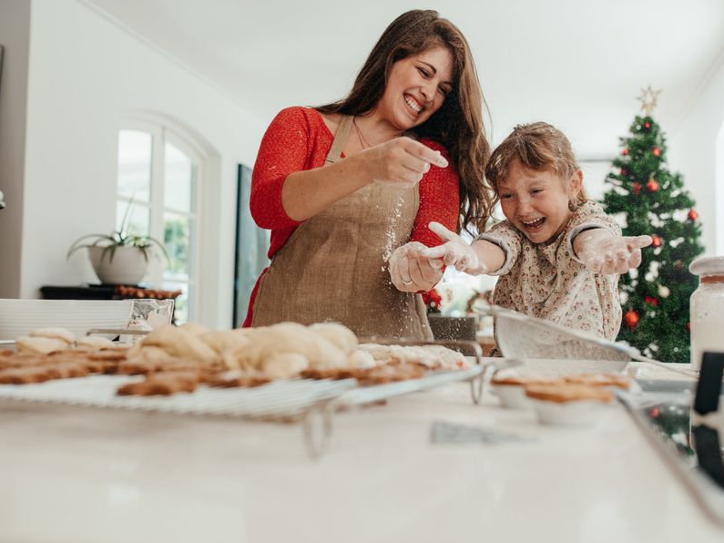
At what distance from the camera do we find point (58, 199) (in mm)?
3708

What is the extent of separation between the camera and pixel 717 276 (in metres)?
0.92

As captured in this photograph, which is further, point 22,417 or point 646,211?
point 646,211

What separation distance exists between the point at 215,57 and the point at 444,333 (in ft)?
11.0

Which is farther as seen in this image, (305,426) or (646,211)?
(646,211)

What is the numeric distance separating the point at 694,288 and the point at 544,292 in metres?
2.82

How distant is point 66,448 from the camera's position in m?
0.44

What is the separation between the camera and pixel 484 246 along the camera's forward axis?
1.40 metres

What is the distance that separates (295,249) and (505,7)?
123 inches

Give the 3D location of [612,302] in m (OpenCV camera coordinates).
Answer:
(0.56, 0.07, 1.44)

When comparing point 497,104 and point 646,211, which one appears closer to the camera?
point 646,211

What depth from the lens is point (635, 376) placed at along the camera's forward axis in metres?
0.84

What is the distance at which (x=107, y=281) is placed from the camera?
3.72 m

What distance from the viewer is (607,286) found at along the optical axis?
1441 millimetres

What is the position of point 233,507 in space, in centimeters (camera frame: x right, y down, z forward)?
(-7, 12, 33)

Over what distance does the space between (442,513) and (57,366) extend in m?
0.37

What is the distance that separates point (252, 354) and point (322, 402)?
18 cm

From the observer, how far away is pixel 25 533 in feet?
0.98

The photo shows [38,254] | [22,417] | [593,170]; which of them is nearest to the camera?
[22,417]

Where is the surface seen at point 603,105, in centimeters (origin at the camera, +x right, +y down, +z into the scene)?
(220, -151, 587)

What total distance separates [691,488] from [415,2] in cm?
406

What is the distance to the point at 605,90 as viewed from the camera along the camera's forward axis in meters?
5.50

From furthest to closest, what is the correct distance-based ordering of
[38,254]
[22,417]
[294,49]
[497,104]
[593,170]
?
[593,170] > [497,104] > [294,49] > [38,254] > [22,417]
